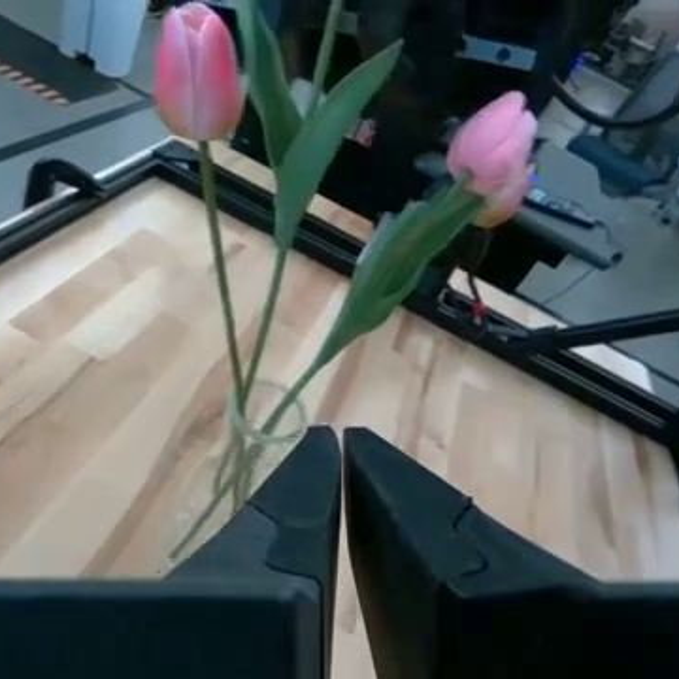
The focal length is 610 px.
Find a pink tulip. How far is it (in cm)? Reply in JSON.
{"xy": [198, 93], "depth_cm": 21.4}
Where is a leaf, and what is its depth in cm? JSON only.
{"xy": [338, 114], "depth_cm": 25.5}
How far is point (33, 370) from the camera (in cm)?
47.5
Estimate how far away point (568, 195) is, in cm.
112.7
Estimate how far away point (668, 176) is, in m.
3.547
